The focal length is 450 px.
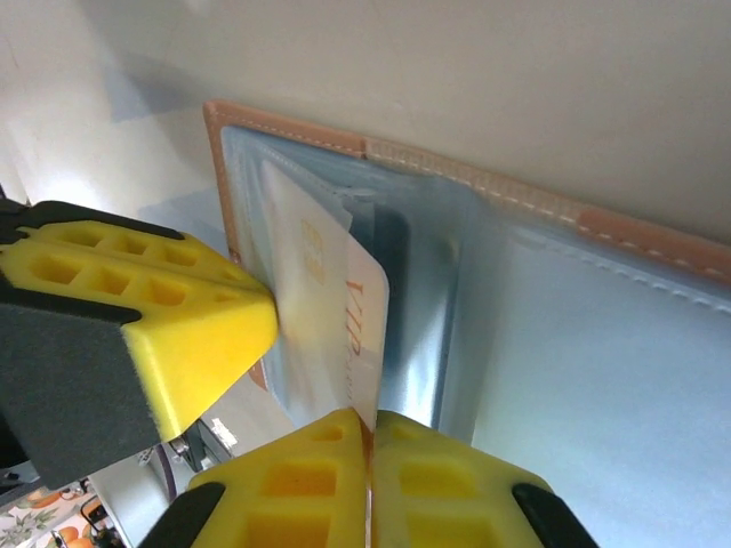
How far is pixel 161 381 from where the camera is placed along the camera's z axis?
0.10 m

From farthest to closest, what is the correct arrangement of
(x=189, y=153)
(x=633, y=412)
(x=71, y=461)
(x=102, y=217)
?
(x=189, y=153), (x=102, y=217), (x=71, y=461), (x=633, y=412)

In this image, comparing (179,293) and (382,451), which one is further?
(179,293)

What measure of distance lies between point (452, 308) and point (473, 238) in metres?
0.01

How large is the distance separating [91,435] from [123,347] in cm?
2.8

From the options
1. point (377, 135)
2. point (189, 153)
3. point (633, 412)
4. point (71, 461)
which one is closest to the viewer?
point (633, 412)

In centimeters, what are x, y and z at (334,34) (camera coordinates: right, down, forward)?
(-0.6, -4.6, 8.5)

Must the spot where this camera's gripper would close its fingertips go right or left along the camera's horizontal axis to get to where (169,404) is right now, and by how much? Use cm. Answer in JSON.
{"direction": "left", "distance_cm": 4.7}

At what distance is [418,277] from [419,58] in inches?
1.46

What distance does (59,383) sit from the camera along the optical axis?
98mm

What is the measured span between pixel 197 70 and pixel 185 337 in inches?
3.03

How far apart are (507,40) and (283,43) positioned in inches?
2.11

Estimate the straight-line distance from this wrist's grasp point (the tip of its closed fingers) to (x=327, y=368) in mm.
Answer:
19

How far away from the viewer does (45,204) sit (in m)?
0.13

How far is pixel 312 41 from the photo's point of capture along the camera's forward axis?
0.296 feet

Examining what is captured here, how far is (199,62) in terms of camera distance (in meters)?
0.12

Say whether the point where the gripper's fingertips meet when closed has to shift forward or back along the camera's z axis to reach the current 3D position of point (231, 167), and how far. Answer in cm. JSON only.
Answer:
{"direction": "forward", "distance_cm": 2.3}

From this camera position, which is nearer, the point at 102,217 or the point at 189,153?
the point at 102,217

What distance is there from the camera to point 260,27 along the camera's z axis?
0.10m

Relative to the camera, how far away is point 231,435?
0.26m

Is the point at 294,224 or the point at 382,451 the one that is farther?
the point at 294,224

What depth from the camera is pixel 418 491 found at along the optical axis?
0.07 meters

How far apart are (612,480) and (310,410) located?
77 millimetres

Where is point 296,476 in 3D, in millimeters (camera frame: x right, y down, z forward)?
(-11, 32, 71)

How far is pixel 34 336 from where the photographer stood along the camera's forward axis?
92mm

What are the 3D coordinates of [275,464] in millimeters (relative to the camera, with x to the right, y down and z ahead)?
(-14, 30, 70)

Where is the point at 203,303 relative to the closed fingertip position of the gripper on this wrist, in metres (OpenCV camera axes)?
(-0.041, -0.026, 0.017)
